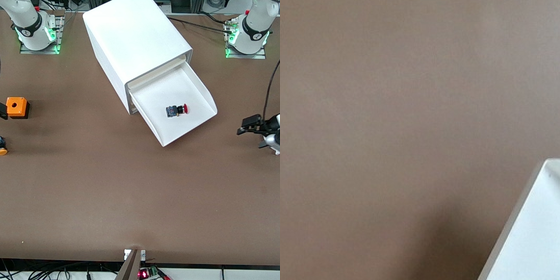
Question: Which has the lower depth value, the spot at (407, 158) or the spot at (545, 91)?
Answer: The spot at (407, 158) is the nearer one.

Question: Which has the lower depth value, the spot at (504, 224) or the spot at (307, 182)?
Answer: The spot at (307, 182) is the nearer one.

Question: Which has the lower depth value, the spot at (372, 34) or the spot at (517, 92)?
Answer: The spot at (372, 34) is the nearer one.

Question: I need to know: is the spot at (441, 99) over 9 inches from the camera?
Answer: yes

